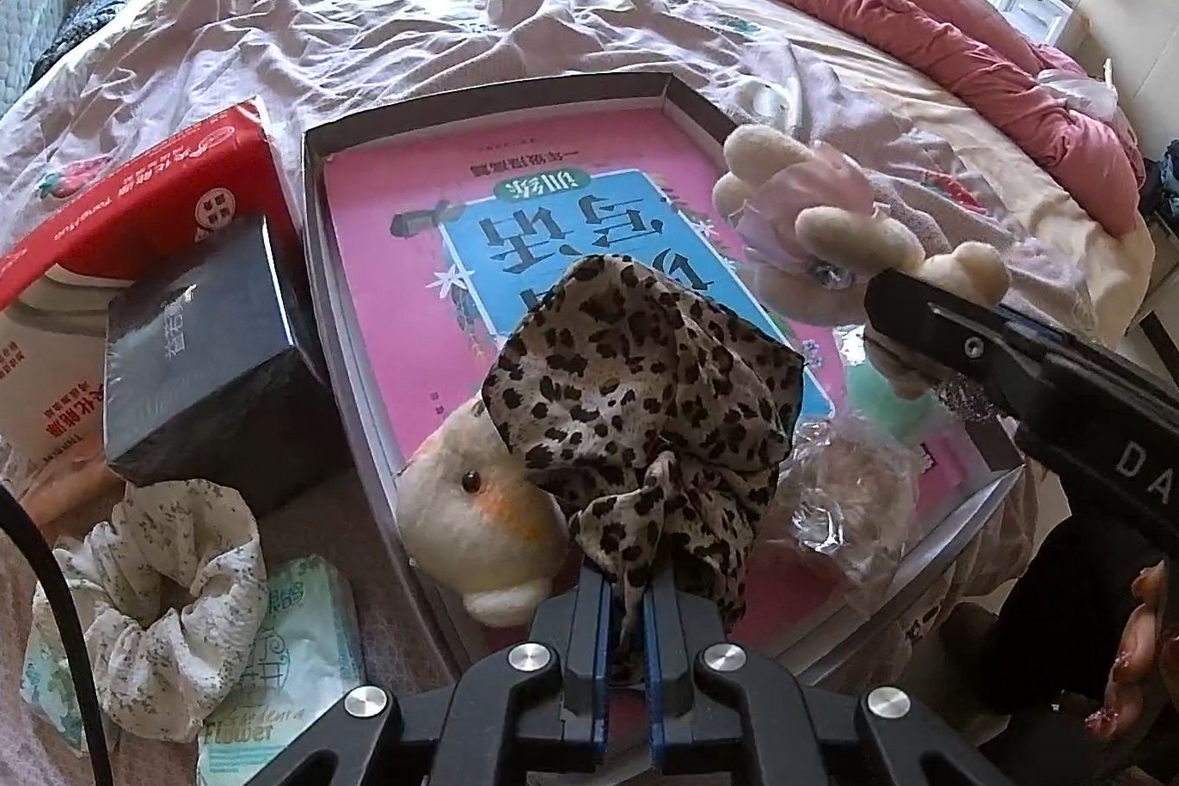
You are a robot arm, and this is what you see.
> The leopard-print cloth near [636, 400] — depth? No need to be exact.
5in
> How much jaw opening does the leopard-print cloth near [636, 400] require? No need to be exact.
3in
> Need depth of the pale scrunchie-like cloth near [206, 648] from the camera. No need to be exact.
4in
